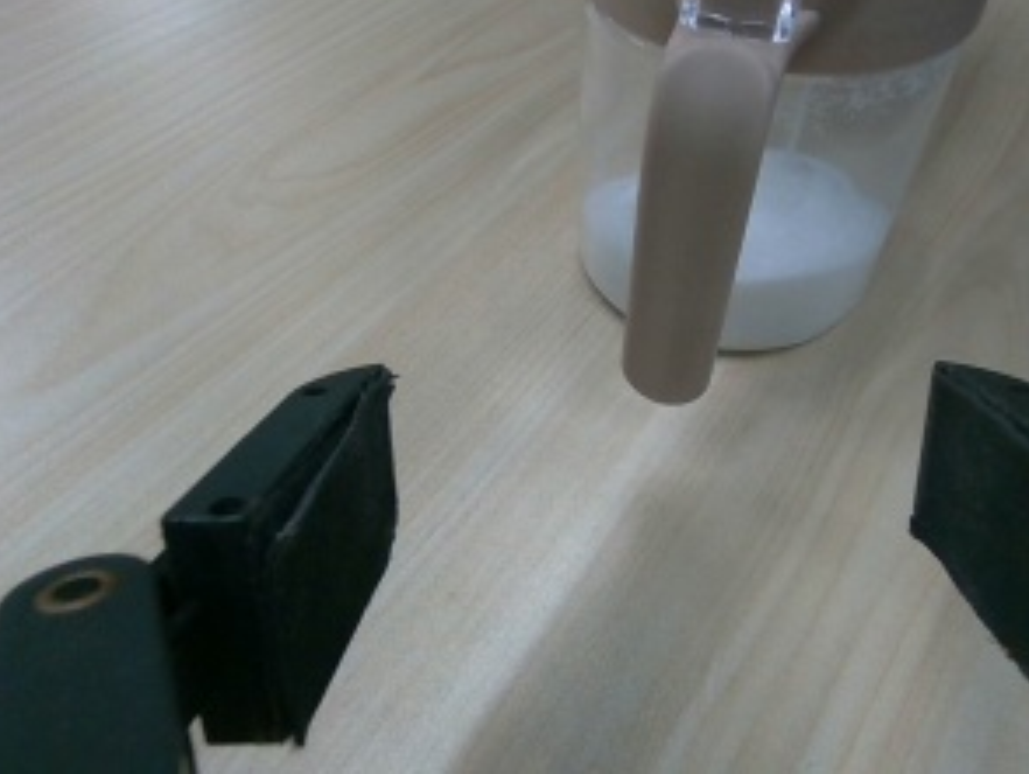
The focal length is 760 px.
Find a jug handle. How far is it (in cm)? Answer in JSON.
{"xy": [719, 68], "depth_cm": 11.0}
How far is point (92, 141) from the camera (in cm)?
24.3
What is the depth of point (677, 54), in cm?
11.2
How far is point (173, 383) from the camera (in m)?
0.181
